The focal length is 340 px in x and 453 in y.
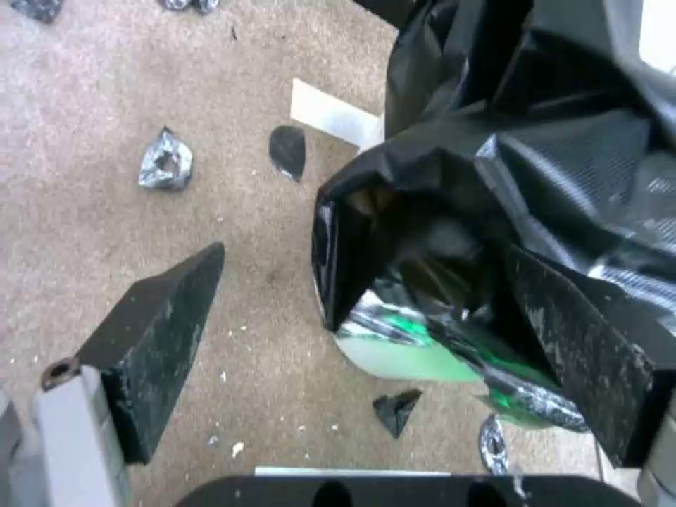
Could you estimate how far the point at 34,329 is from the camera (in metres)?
0.306

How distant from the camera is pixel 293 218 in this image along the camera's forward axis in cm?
44.0

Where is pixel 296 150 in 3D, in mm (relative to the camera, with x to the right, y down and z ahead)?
(-55, -106, 462)

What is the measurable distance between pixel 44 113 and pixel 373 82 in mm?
428

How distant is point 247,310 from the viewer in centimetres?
39.1

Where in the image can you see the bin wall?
(394, 359)

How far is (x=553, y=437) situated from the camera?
54.9 cm

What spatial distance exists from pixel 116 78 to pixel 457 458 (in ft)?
1.813

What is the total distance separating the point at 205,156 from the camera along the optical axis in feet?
1.330

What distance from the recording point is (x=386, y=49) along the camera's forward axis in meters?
0.589

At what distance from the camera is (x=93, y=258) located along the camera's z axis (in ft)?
1.103

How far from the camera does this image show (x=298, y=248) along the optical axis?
434 mm

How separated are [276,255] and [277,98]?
6.63 inches

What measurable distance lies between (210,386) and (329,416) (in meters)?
0.139

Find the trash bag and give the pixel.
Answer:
[493,177]

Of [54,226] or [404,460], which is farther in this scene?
[404,460]

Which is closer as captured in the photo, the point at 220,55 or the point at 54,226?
the point at 54,226

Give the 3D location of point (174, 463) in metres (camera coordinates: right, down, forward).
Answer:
(-0.159, 0.152, 0.331)

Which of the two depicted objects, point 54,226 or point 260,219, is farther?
point 260,219
